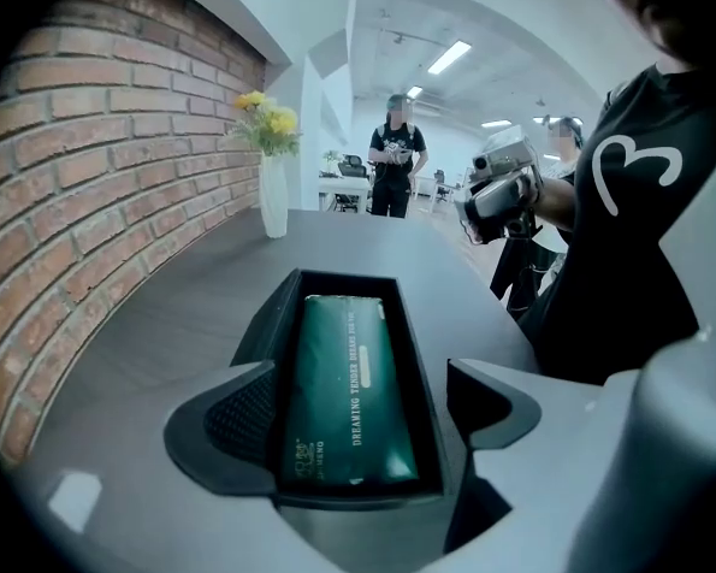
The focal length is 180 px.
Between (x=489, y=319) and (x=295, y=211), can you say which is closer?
(x=489, y=319)

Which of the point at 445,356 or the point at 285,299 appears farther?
the point at 445,356

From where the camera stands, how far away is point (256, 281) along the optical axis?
31.4 cm

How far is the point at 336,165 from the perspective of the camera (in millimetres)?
1661

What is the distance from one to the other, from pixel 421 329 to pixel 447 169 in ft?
20.217

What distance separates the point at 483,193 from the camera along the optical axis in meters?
0.163

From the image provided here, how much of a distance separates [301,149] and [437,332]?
0.913 meters

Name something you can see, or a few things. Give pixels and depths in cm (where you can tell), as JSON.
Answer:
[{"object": "brick wall", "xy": [81, 190]}, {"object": "black rectangular container", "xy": [410, 361], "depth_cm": 13.7}, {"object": "person", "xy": [397, 154]}, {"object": "dark green packet", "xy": [345, 388]}]

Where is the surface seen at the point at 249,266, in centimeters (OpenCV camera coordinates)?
(-22.5, -4.0, 34.4)

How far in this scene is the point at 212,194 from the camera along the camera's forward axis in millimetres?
438

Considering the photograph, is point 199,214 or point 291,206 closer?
point 199,214

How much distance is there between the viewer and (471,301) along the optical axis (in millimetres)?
326

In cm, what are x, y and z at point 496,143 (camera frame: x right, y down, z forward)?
(20.5, -21.0, 18.5)

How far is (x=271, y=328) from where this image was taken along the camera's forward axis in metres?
0.131

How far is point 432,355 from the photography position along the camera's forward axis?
0.229 m

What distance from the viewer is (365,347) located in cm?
14.4

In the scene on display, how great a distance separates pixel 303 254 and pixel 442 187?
220.75 inches

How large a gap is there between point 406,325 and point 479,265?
104.39 inches
